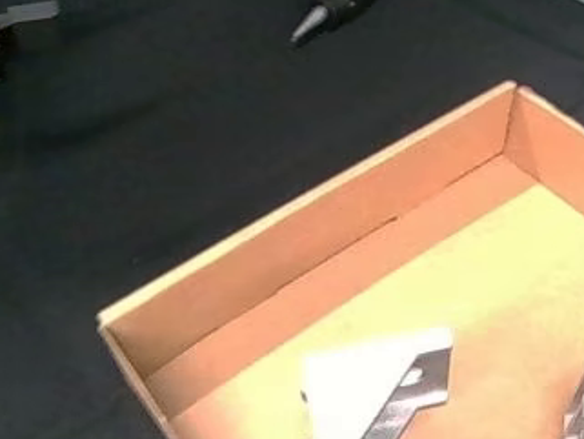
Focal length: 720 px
What depth does the camera see the spot at (x=11, y=117) at? (in cm) No need to be exact. Tell me briefly.
The z-distance from the camera to the spot at (x=11, y=117) is 38 centimeters.

Depth difference? the spot at (x=282, y=179) vs. the spot at (x=575, y=314). (in cm) No need to be exact. Tell me briefly.
The range offset of the spot at (x=282, y=179) beyond the spot at (x=575, y=314) is 6 centimeters.

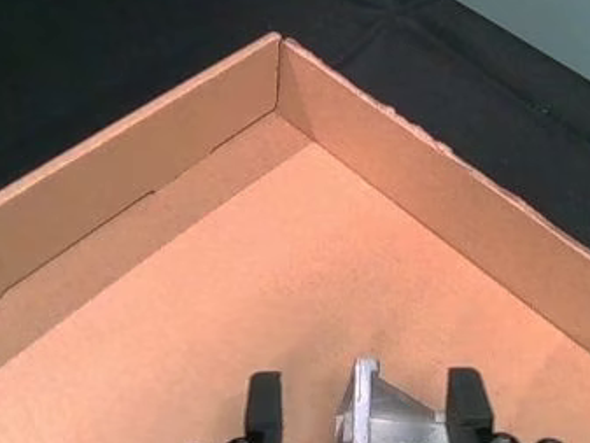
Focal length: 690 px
What depth does the camera see the spot at (x=116, y=79) at? (in cm) No need to be exact. Tell me briefly.
The z-distance from the camera to the spot at (x=116, y=79) is 30 centimeters.

Depth difference? the spot at (x=466, y=69) vs. the spot at (x=81, y=258). (in cm) No need to be exact. Tell me briefly.
The range offset of the spot at (x=466, y=69) beyond the spot at (x=81, y=258) is 8 centimeters.

